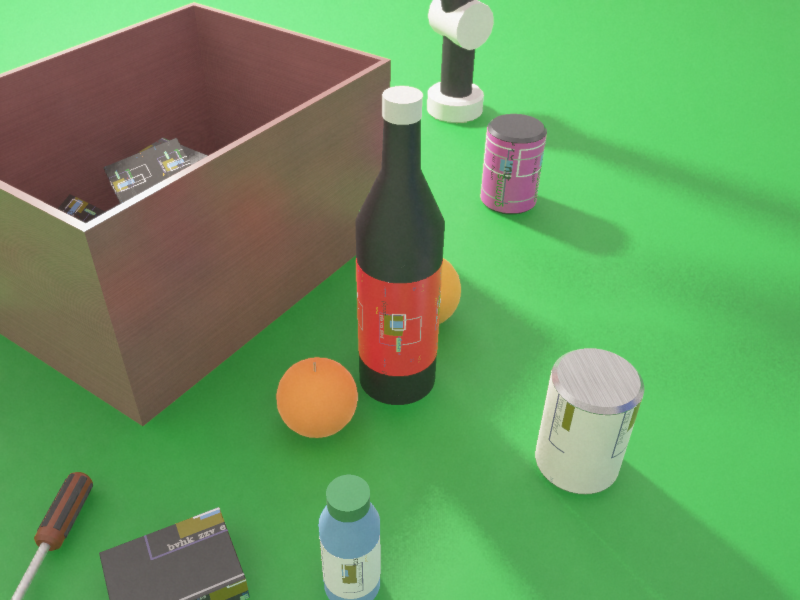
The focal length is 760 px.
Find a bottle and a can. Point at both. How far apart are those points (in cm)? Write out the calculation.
Bottle: at (350, 541), depth: about 52.5 cm
Can: at (588, 420), depth: about 59.8 cm
Difference across the image: about 19.5 cm
Depth difference = 59.8 - 52.5 = 7.3 cm
Total distance = sqrt(difference across the image^2 + depth difference^2) = sqrt(19.5^2 + 7.3^2) = 20.8 cm
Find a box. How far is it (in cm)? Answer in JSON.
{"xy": [177, 563], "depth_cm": 57.3}
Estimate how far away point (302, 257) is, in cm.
82.8
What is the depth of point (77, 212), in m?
0.854
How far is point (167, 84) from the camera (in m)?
0.959
